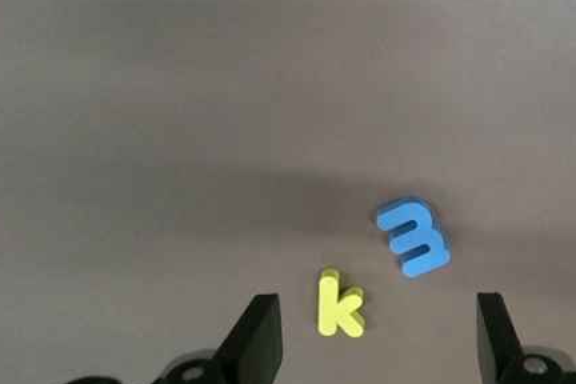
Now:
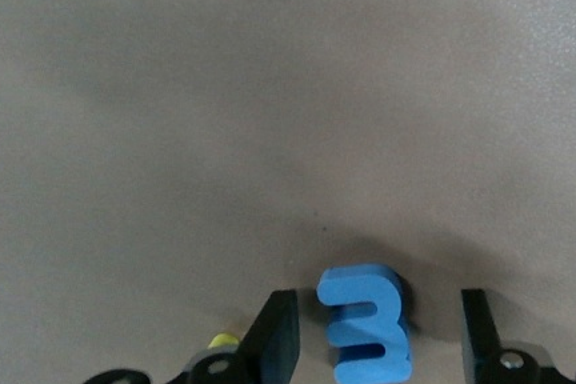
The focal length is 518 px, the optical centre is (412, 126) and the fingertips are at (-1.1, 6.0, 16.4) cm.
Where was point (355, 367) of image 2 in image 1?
[413, 263]
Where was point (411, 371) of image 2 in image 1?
[449, 255]
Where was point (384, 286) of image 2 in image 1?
[418, 209]
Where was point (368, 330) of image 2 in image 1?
[415, 238]
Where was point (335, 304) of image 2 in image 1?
[390, 228]
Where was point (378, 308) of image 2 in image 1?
[418, 223]
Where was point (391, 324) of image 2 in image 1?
[428, 230]
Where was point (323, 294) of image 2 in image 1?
[380, 224]
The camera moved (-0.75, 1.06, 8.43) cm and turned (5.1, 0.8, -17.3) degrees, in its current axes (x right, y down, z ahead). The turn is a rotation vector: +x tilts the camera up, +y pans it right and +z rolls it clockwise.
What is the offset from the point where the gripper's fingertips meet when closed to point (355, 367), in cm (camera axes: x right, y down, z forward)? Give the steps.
Match in image 1: (413, 263)
Lens distortion: small
Without the rotation = (413, 263) rotated by (-5.1, -0.8, 17.3) degrees = (357, 306)
Disparity in y = 306 - 367 = -61 px
Pixels from centre = 306 - 126 = 180 px
Depth = (focal length × move down - pixels from centre × move ahead) / disparity = (518 × 1.06 - 180 × 8.43) / (-61) = (549.08 - 1517.4) / (-61) = -968.32 / (-61) = 15.9 cm
Right of the camera = (x - centre x) × depth / focal length = (355 - 412) × 15.9 / 518 = -1.7 cm
Down from the camera = (y - centre y) × depth / focal length = (367 - 126) × 15.9 / 518 = 7.4 cm
From the fingertips = (right, down, depth) - fingertips = (-1.7, 7.4, 15.9) - (-1.1, 6.0, 16.4) = (-0.6, 1.4, -0.5) cm
Would closing now pinch that exact spot? maybe
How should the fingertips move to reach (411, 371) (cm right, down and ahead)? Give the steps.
Match in image 1: (449, 255)
Lens distortion: small
Without the rotation = (449, 255) rotated by (-5.1, -0.8, 17.3) degrees = (395, 309)
Disparity in y = 309 - 371 = -62 px
Pixels from centre = 309 - 126 = 183 px
Depth = (focal length × move down - pixels from centre × move ahead) / disparity = (518 × 1.06 - 183 × 8.43) / (-62) = (549.08 - 1542.69) / (-62) = -993.61 / (-62) = 16.0 cm
Right of the camera = (x - centre x) × depth / focal length = (411 - 412) × 16.0 / 518 = 0.0 cm
Down from the camera = (y - centre y) × depth / focal length = (371 - 126) × 16.0 / 518 = 7.6 cm
From the fingertips = (right, down, depth) - fingertips = (0.0, 7.6, 16.0) - (-1.1, 6.0, 16.4) = (1.1, 1.6, -0.4) cm
Would closing now pinch that exact spot? maybe
